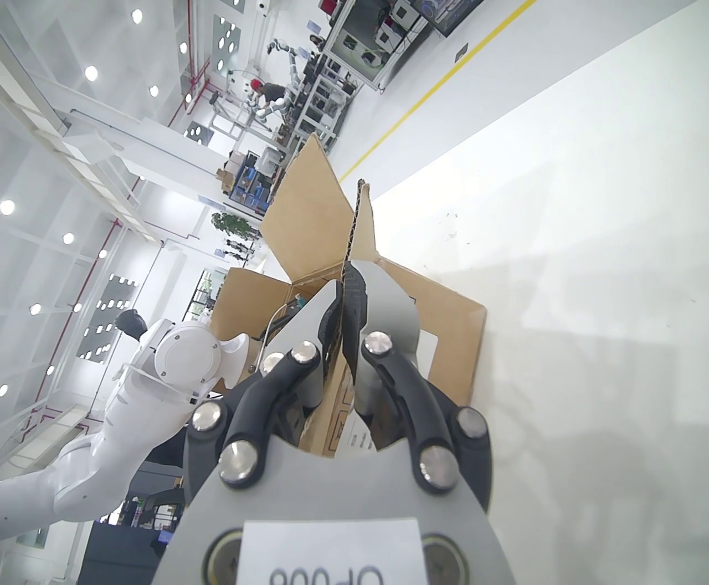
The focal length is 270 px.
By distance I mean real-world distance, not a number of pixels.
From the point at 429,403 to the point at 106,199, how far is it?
7225 mm

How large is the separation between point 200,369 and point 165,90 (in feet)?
24.089

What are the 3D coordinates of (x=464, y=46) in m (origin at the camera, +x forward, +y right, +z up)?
(1.869, 0.899, 1.771)

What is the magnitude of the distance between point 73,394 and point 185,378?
25.538 ft

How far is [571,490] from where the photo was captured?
0.178 m

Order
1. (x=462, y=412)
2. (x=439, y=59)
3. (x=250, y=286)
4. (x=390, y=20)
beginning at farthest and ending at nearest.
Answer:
(x=390, y=20) > (x=439, y=59) > (x=250, y=286) > (x=462, y=412)

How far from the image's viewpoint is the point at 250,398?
2.80 inches

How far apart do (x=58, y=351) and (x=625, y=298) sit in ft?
26.507

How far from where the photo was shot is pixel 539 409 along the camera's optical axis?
21.9 centimetres

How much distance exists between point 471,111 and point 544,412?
1.823 m

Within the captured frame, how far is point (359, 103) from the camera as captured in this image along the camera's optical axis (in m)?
4.300

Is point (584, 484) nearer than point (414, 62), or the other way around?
point (584, 484)

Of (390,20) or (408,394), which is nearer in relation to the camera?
(408,394)

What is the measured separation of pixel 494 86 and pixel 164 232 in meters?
7.058

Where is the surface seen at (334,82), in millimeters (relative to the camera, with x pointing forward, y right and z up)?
(4684, -200, 3614)

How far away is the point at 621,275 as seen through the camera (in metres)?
0.197

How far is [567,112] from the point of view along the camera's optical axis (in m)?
0.285

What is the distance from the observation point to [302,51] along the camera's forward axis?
4826 millimetres

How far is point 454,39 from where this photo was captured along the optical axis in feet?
6.720

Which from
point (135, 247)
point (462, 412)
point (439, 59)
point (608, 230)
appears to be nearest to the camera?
point (462, 412)

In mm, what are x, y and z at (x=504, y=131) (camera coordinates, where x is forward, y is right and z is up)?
(370, 231, 219)

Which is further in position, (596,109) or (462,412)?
(596,109)

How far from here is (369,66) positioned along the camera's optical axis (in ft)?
10.187
